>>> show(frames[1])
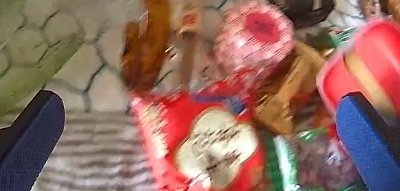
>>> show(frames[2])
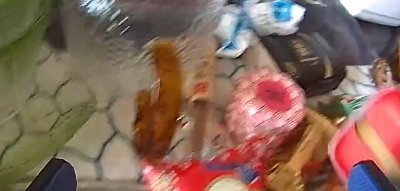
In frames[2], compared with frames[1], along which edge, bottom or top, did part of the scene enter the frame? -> top
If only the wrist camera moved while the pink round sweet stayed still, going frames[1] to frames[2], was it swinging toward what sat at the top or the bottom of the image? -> the top
